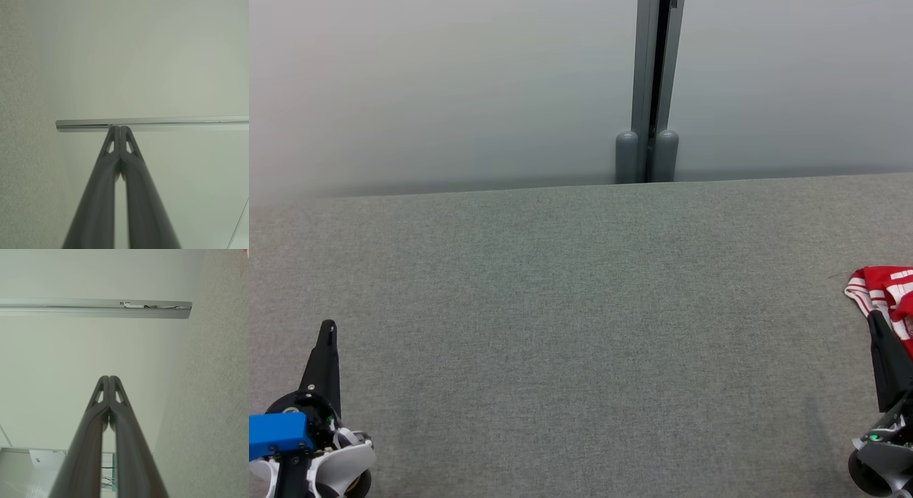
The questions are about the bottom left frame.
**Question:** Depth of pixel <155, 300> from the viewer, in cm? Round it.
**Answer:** 63 centimetres

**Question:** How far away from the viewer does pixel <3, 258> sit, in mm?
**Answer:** 527 millimetres

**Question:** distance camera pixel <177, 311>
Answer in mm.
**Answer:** 652 millimetres

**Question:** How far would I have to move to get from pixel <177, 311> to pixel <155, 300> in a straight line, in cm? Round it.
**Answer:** 10 centimetres

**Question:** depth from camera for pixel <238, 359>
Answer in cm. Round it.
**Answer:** 20 centimetres

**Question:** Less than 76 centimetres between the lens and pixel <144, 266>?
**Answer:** yes

